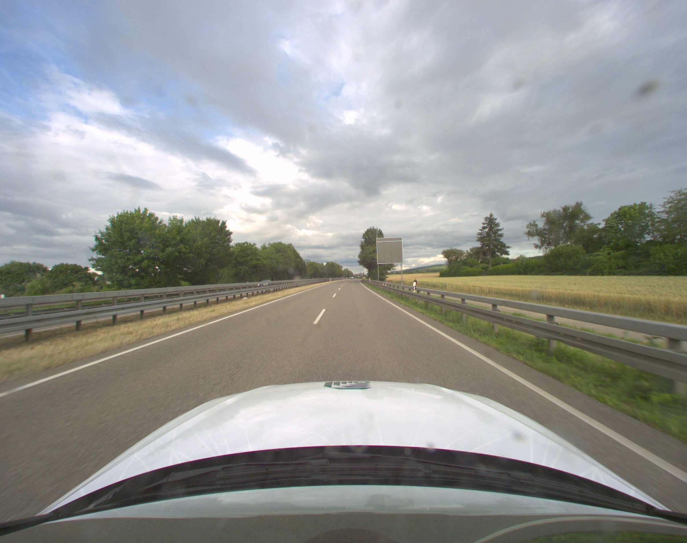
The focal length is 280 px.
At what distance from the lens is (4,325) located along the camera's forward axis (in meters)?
6.51

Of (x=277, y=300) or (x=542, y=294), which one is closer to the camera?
(x=277, y=300)

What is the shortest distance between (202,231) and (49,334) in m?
33.0

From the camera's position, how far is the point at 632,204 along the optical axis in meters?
42.2

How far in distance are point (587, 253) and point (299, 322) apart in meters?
52.5

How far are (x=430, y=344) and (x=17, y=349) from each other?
9.02 m

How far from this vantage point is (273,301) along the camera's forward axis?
1746 centimetres

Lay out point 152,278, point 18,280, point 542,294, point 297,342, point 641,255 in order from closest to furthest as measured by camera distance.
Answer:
point 297,342, point 542,294, point 152,278, point 641,255, point 18,280

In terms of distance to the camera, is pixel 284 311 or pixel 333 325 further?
pixel 284 311

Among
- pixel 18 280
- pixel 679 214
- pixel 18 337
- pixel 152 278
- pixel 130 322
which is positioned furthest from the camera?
pixel 18 280

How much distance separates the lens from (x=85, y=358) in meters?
5.40

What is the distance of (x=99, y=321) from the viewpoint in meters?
10.3

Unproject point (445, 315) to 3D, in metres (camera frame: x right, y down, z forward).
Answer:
(3.69, 1.57, 10.11)

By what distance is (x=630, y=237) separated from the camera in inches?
1636

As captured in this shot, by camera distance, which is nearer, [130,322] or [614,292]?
[130,322]

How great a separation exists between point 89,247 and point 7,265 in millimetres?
78769

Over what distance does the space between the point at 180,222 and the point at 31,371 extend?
30.9 meters

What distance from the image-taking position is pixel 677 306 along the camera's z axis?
38.1 ft

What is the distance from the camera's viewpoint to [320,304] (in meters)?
15.5

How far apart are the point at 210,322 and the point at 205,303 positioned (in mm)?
9079

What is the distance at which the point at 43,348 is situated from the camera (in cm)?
629

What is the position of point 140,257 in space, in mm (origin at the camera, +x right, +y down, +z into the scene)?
(-20004, -1380, 27728)

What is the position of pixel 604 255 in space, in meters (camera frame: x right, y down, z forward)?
(35.71, -2.06, 38.53)
